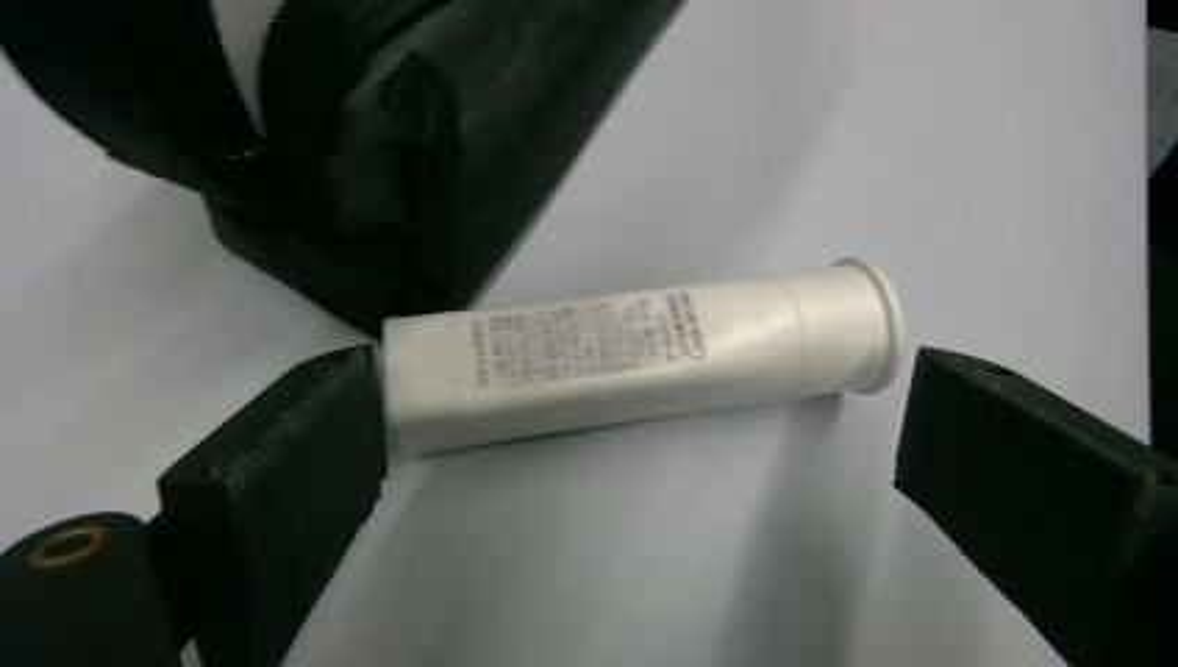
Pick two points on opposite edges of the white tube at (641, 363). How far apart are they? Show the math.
Physical span ≈ 2.2 cm
Edge pixels: (633, 292), (648, 416)
Apparent span = √((648 − 633)² + (416 − 292)²) = 125 px
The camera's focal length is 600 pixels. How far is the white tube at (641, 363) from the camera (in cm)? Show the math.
Depth = focal length × physical span / apparent span = 600 × 2.2 / 125 = 10.6 cm
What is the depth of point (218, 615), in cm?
5.9
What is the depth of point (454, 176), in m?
0.09
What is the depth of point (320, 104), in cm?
7.5
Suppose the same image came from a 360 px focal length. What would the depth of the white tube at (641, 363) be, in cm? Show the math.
Depth = focal length × physical span / apparent span = 360 × 2.2 / 125 = 6.3 cm
